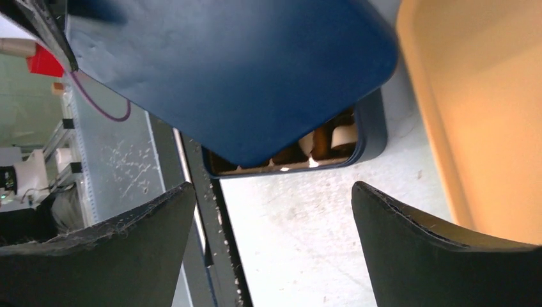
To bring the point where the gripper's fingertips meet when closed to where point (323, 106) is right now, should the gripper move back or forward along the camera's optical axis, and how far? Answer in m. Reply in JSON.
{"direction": "forward", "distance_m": 0.039}

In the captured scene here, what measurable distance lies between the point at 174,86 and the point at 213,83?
0.034 m

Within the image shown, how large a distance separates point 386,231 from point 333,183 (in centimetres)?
17.1

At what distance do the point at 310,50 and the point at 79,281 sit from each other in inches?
5.81

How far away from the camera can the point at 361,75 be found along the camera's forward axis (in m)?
0.165

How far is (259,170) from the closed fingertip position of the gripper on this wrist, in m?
0.114

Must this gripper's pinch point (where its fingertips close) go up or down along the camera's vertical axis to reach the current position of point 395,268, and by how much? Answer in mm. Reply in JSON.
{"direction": "down", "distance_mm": 22}

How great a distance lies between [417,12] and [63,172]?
2.919ft

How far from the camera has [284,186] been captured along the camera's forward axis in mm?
311

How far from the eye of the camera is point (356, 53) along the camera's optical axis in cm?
15.6

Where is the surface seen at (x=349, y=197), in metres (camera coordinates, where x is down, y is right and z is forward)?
(0.042, 0.073, 0.263)

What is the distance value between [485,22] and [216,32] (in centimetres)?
18.3

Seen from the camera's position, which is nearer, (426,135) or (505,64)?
(505,64)

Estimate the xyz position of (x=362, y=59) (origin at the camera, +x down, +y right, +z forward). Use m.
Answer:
(-0.054, 0.051, 0.158)

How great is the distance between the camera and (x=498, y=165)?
190mm

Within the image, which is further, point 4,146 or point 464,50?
point 4,146

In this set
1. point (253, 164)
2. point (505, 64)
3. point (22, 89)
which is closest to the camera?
point (505, 64)

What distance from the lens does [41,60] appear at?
69.7 cm

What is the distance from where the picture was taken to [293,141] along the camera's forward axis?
0.225 meters

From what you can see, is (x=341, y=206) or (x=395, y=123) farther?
(x=341, y=206)

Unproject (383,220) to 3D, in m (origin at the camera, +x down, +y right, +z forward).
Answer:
(0.026, 0.042, 0.106)

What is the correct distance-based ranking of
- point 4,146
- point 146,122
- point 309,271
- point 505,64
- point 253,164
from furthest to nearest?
point 4,146 > point 146,122 > point 309,271 > point 253,164 > point 505,64

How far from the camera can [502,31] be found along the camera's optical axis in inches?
7.20

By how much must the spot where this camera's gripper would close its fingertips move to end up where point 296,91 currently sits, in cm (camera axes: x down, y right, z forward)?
(-6.0, 1.6, 3.5)

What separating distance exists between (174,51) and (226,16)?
48 mm

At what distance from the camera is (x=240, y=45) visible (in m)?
0.169

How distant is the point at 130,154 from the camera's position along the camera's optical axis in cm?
53.6
